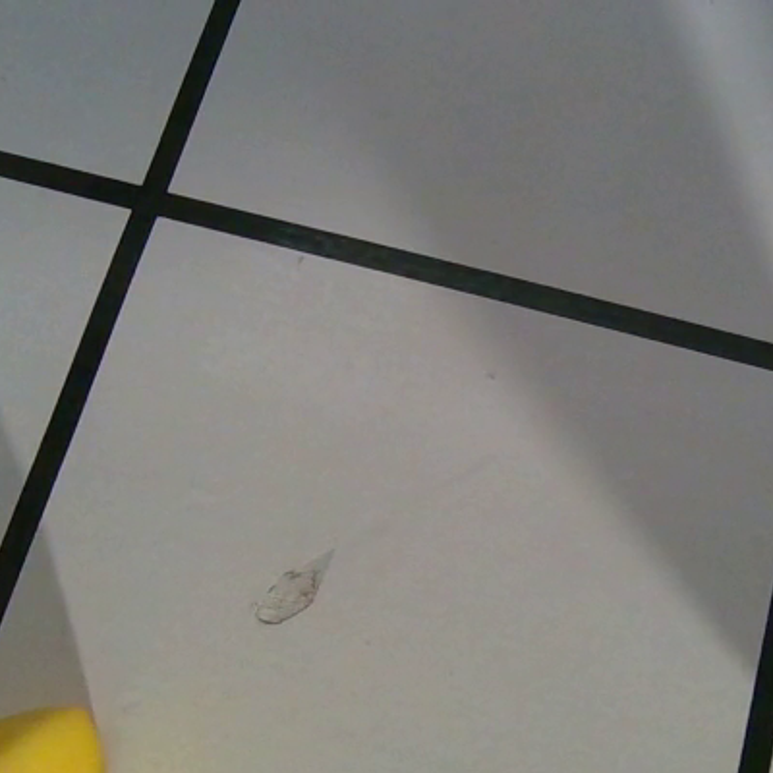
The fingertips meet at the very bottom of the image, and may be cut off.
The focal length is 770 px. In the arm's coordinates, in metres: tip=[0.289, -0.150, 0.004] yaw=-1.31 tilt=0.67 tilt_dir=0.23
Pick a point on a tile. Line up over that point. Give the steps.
Tile: at (636, 153)
Going straight down, the gripper lands at: (474, 744)
Error right in the image ≈ 0.024 m
Error up in the image ≈ 0.083 m
Image right, in the arm's axes = (cos(yaw), sin(yaw)) = (cos(-1.31), sin(-1.31)) = (0.258, -0.966)
Image up, in the arm's axes = (-sin(yaw), cos(yaw)) = (0.966, 0.258)
Move = error right × image right + error up × image up = 0.024 × (0.258, -0.966) + 0.083 × (0.966, 0.258) = (0.086, -0.002) m
Target = tip + move = (0.289, -0.150) + (0.086, -0.002) = (0.375, -0.152) m
Length of the move = √(0.086² + (-0.002)²) = 0.086 m
Lined up before the move (within 0.02 m)? 0.086 ≥ 0.02, so no
